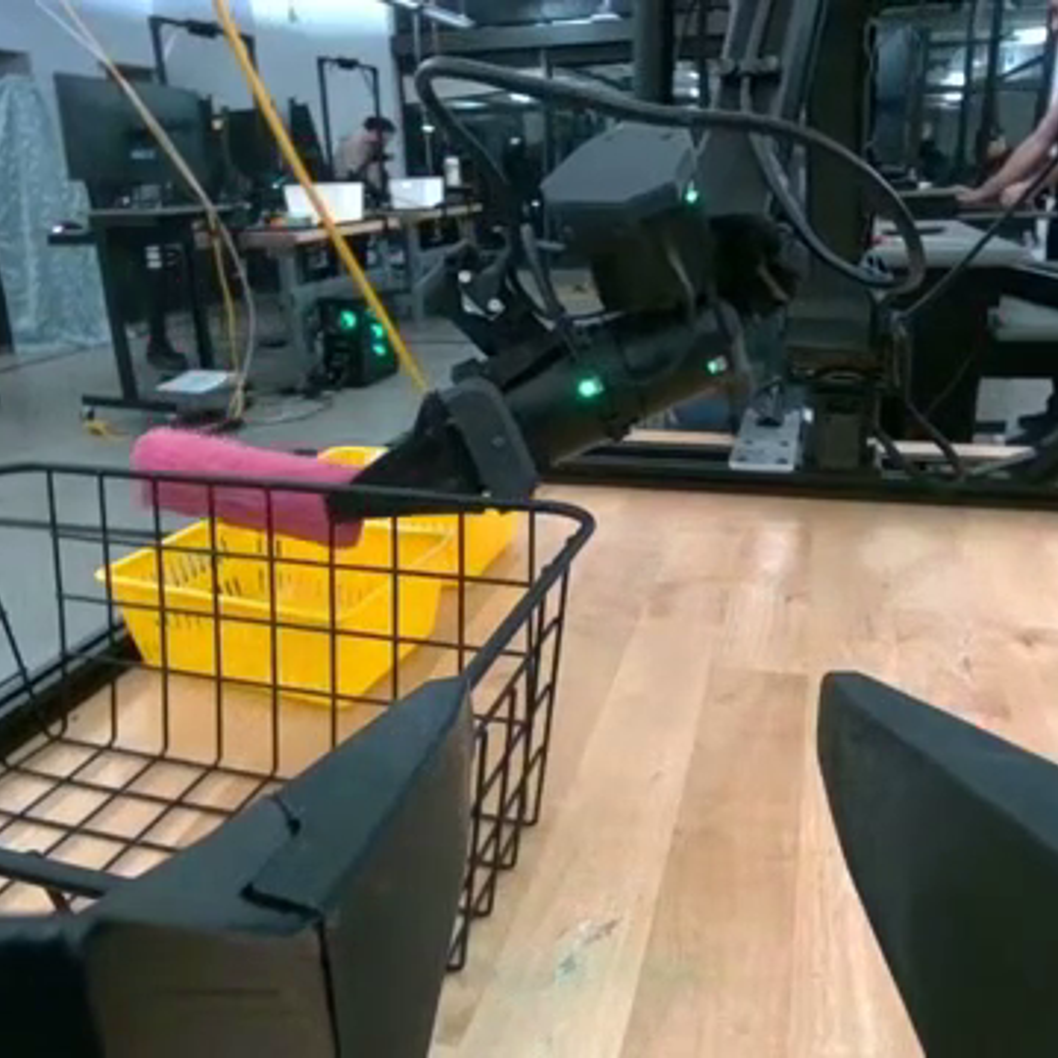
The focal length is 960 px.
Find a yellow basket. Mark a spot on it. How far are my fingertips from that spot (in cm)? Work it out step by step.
Where the fingertips would meet: pixel (648, 703), depth ≈ 11.0 cm
Yellow basket: pixel (371, 615), depth ≈ 46.9 cm
Ahead = object depth - fingertip depth = 46.9 - 11.0 = 35.9 cm
Right of the fingertips ≈ -10.3 cm
Down from the fingertips ≈ 2.0 cm
Distance = √(ahead² + right² + down²) = √(35.9² + (-10.3)² + 2.0²) = 37.4 cm
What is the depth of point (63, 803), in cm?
40.6
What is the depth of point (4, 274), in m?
5.285
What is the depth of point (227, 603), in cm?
47.0
